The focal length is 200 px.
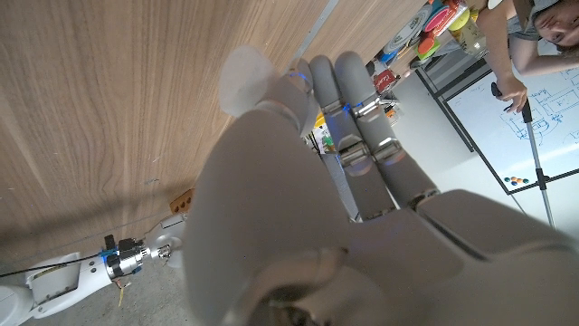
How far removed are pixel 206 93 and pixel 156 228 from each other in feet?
1.07

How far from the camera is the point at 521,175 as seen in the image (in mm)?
1409

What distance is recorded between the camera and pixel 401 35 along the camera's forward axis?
1.935 feet

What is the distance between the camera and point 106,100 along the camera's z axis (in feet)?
0.83

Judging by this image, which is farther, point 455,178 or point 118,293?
point 455,178

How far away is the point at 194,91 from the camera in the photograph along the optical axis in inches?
12.41

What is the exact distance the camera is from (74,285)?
358 millimetres

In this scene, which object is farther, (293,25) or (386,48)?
(386,48)

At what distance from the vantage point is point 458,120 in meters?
1.56

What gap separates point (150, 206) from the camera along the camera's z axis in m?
0.60

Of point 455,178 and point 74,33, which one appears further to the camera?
point 455,178

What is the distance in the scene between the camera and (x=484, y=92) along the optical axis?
143.0cm

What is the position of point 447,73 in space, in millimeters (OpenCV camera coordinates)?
(1231, -716, 1574)

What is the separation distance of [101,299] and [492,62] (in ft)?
5.80

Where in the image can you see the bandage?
(246, 78)

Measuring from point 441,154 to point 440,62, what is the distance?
0.72m

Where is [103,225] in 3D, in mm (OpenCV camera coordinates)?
(-515, 134, 552)

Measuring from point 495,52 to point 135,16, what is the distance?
1.26 metres
